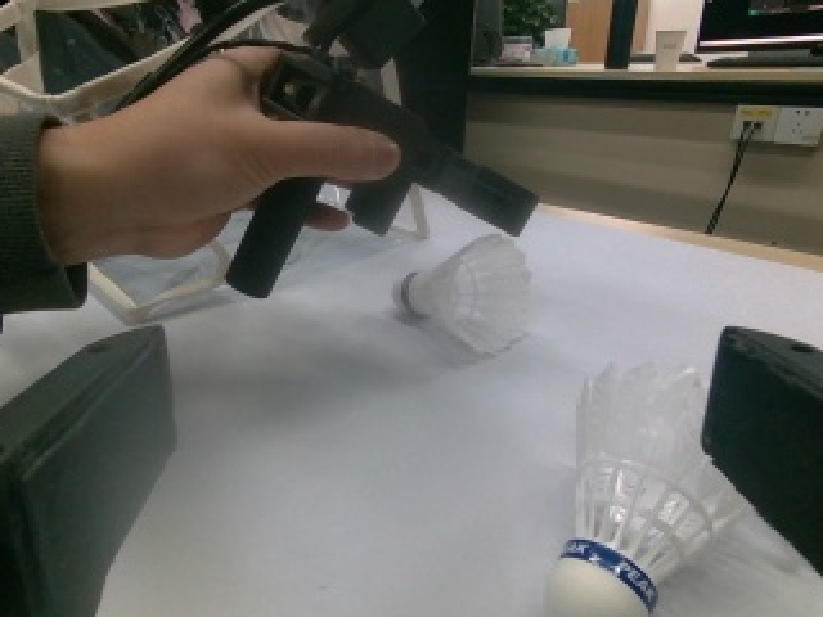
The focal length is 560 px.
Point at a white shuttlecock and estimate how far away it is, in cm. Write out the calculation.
Position in the image: (659, 500)
Endpoints: (577, 485), (742, 513)
Span in the image = sqrt((742 - 577)**2 + (513 - 485)**2) = 167 px
Actual span ~ 4.6 cm
Distance from the camera = focal length * actual span / span in the image = 560 * 4.6 / 167 = 15.4 cm
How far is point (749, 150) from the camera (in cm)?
127.6
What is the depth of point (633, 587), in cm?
13.9
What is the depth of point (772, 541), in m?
0.179
